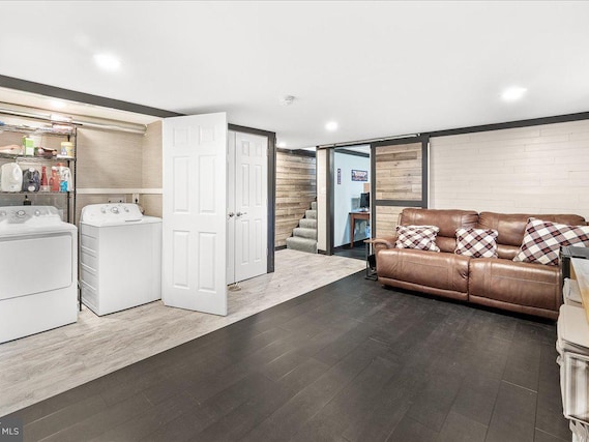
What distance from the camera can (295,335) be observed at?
275cm

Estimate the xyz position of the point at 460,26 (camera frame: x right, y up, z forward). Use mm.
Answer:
(930, 1097, 1825)

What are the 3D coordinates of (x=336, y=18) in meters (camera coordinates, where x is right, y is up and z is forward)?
(0.23, 1.09, 1.72)

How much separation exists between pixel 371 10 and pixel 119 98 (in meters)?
2.57

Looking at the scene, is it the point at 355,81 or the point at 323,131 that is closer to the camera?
the point at 355,81

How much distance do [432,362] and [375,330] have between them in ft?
1.95

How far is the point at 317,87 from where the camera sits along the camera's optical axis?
2.82 m

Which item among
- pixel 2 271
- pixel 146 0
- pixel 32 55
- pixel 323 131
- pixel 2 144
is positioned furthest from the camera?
pixel 323 131

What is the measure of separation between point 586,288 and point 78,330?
3.54m

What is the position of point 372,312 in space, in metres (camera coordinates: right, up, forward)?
(0.80, -0.95, 3.35)

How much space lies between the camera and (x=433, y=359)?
2.42 m

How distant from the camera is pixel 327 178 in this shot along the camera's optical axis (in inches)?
242

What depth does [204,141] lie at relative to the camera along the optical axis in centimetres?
330

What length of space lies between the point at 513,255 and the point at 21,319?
16.5 ft

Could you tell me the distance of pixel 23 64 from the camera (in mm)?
2248

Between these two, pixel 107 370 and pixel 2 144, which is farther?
pixel 2 144

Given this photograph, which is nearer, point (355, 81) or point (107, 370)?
point (107, 370)

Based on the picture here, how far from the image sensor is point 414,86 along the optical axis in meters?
2.82

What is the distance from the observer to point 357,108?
350 centimetres

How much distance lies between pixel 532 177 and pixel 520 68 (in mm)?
2184

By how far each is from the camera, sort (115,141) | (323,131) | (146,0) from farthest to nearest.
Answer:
(323,131) → (115,141) → (146,0)

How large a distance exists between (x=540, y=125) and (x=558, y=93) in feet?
3.59

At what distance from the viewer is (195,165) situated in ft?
11.0
